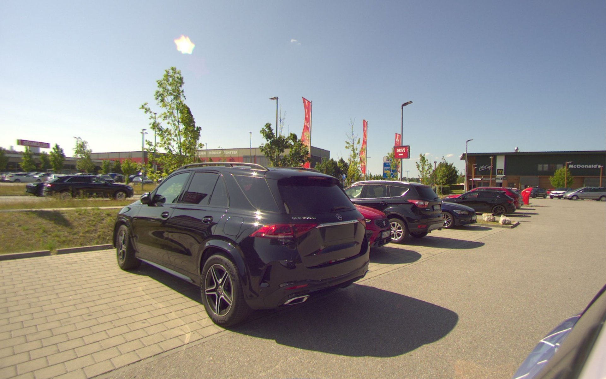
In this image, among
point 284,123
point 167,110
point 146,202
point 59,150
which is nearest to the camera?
point 146,202

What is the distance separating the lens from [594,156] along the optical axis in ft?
223

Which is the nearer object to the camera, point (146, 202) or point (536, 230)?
point (146, 202)

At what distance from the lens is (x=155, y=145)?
1250 centimetres

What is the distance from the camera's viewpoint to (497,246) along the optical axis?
26.8 ft

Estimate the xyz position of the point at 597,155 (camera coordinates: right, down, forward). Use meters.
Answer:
(64.71, -6.40, 67.79)

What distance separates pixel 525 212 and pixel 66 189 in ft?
94.3

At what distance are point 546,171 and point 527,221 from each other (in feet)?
241

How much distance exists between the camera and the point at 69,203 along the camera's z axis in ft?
53.0

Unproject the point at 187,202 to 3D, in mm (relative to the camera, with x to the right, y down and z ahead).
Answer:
(-1535, 227, 4324)

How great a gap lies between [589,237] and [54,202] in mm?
22577

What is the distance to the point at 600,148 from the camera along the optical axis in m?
66.3

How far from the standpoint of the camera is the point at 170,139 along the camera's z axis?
39.9 feet

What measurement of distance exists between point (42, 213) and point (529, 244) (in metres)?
16.8

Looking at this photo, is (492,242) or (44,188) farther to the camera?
(44,188)

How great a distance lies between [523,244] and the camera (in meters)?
8.68

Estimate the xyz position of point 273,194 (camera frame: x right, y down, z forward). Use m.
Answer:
(-0.27, 0.09, 3.39)

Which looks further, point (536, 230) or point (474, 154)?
point (474, 154)

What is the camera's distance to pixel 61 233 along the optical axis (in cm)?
1125

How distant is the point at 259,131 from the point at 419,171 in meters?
22.3

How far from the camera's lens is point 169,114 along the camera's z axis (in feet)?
37.4

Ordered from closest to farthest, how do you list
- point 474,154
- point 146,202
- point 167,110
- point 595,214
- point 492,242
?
point 146,202, point 492,242, point 167,110, point 595,214, point 474,154

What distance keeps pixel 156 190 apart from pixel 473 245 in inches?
309
